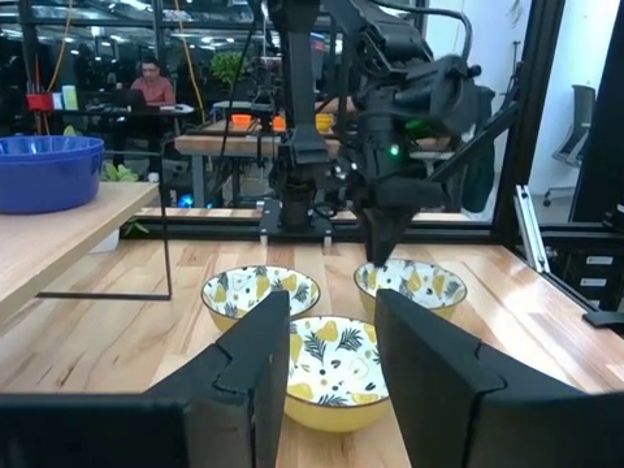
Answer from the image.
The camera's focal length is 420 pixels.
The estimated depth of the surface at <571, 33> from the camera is 366.5 cm.
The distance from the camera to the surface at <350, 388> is 36.6 cm.
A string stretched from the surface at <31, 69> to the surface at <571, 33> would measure 464.8 cm.
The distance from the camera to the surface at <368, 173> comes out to 43.9 cm.
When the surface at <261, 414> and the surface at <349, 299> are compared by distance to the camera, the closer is the surface at <261, 414>.
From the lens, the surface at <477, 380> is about 6.3 cm away.
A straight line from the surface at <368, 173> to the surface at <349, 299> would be 18.2 cm long.
